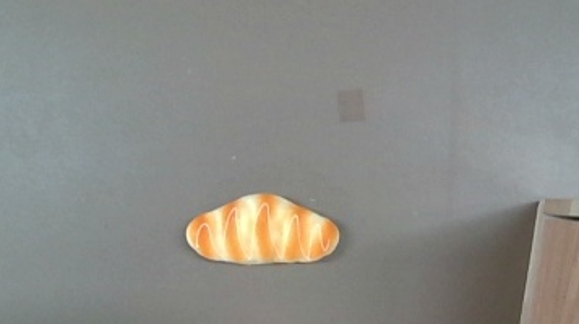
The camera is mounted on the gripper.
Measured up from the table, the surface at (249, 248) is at 34 millimetres.
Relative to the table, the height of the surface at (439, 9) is 0 millimetres.
